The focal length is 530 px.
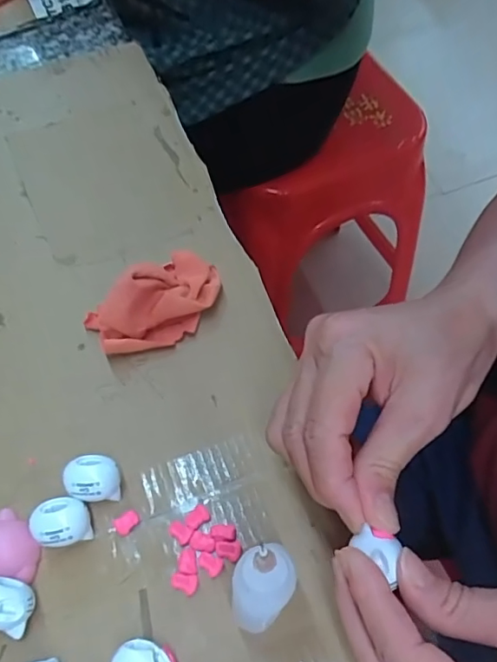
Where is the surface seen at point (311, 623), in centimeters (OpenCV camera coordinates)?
(2.9, 13.2, 22.0)

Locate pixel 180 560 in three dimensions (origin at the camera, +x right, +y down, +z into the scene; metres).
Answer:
(-0.031, 0.106, 0.231)

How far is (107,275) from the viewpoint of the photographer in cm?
32.9

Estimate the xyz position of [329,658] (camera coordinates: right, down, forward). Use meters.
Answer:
(0.035, 0.143, 0.210)

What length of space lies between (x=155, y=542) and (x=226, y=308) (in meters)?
0.14

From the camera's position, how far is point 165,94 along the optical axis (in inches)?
16.01

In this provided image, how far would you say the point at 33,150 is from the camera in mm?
382

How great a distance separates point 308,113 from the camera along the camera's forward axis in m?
0.66

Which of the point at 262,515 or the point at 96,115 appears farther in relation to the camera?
the point at 96,115

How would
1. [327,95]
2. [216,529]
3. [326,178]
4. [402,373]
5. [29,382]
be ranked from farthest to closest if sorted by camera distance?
[326,178] > [327,95] > [29,382] > [216,529] > [402,373]

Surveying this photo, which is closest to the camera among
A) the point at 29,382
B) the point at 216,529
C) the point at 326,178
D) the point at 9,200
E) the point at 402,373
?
the point at 402,373

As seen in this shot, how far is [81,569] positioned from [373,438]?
0.15 meters

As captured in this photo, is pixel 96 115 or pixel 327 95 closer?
pixel 96 115

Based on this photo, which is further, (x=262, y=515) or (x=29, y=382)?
(x=29, y=382)

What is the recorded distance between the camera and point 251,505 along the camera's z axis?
0.25 metres

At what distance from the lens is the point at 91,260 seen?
1.105 ft

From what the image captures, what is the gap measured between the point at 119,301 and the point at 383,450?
0.514 feet

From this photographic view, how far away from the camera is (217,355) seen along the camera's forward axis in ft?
0.97

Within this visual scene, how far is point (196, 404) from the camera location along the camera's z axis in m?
0.28

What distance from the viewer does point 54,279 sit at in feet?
1.07

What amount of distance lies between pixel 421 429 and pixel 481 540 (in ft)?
0.77

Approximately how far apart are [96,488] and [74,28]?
391 mm

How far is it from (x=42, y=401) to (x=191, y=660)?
0.15m
